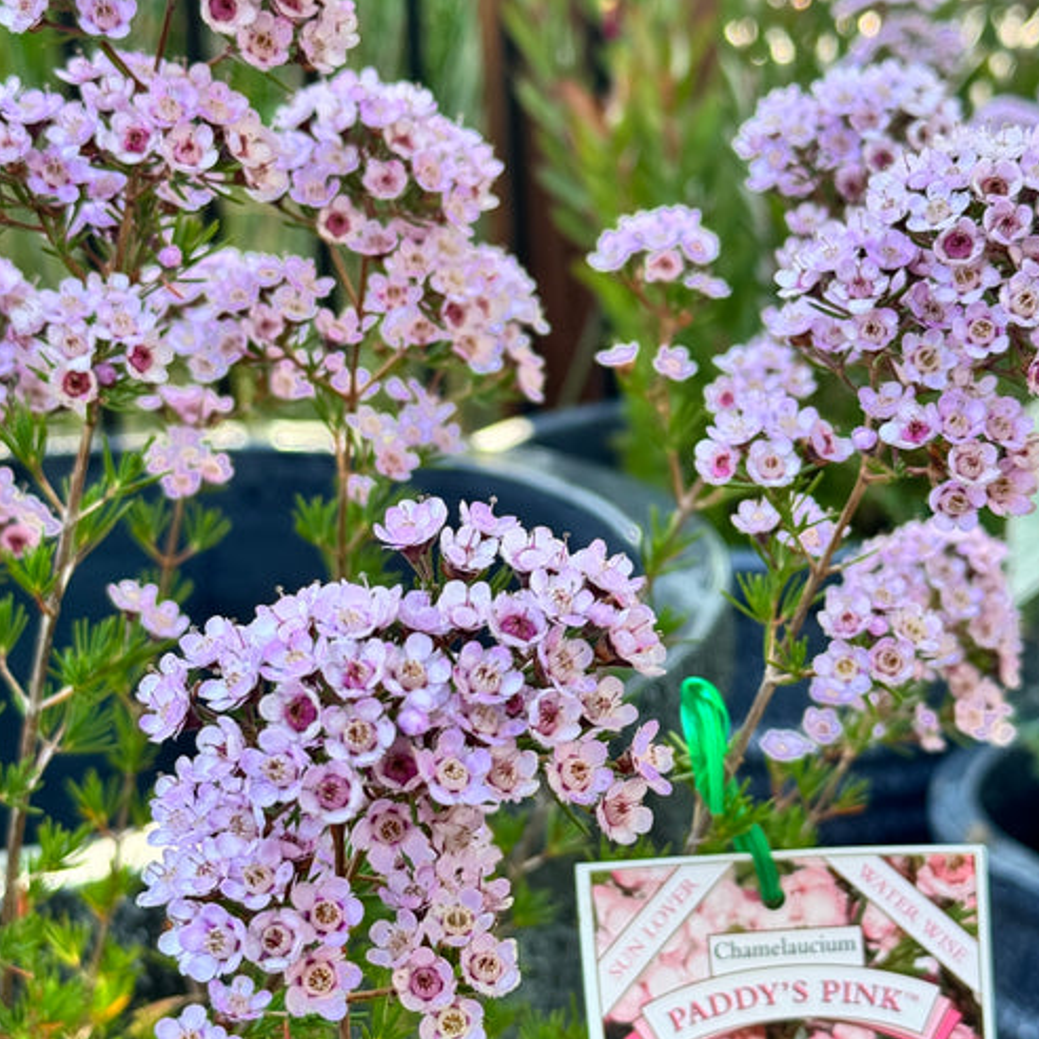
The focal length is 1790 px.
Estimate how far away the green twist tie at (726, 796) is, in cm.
59.4
